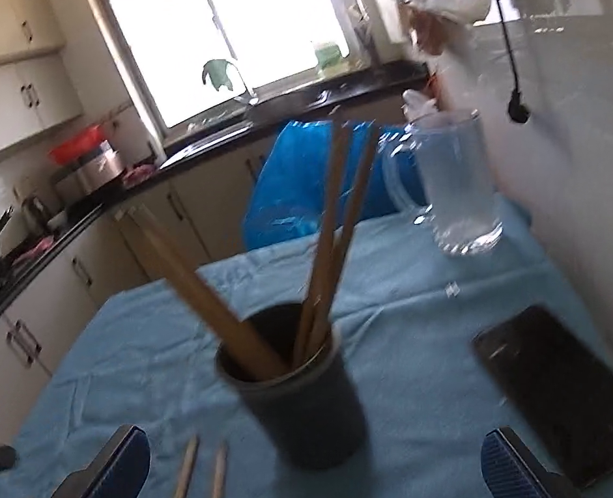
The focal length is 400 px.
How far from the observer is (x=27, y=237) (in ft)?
5.61

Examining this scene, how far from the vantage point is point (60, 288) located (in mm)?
1283

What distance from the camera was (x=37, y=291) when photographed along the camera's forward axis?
45.92 inches

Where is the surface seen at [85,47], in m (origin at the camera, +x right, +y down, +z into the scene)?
(-1.227, -1.190, 1.804)

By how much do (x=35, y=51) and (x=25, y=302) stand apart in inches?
55.46

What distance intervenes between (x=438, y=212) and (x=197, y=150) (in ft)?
4.55

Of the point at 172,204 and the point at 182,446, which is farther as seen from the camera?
the point at 172,204

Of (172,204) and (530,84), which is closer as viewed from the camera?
(530,84)

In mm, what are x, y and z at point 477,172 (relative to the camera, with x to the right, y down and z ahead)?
(179, -86, 392)

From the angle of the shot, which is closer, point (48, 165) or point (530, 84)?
point (530, 84)

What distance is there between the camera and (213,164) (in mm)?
1538

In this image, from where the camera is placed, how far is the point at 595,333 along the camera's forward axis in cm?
26.6

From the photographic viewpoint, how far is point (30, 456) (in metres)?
0.37

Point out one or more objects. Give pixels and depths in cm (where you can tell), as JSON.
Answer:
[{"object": "dark cup", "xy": [303, 397], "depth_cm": 22.3}, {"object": "glass mug", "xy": [453, 189]}, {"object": "black phone", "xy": [570, 390], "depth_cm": 22.6}, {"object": "blue plastic bag", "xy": [296, 189], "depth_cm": 83.5}]

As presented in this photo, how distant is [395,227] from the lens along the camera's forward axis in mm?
545

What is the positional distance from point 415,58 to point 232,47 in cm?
97.1

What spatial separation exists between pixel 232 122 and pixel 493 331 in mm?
1884

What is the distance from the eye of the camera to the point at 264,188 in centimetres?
81.2
